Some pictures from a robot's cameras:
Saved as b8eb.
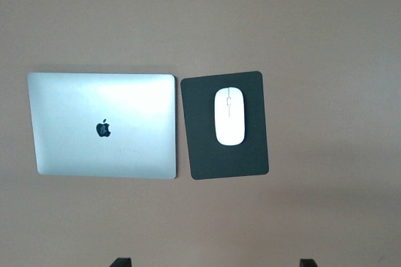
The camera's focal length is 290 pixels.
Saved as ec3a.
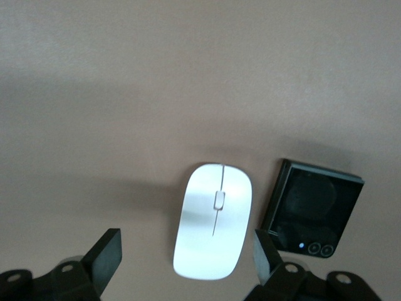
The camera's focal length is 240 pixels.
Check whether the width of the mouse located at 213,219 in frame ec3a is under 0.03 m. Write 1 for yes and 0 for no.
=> 0
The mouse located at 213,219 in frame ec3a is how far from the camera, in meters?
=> 0.197 m from the camera.
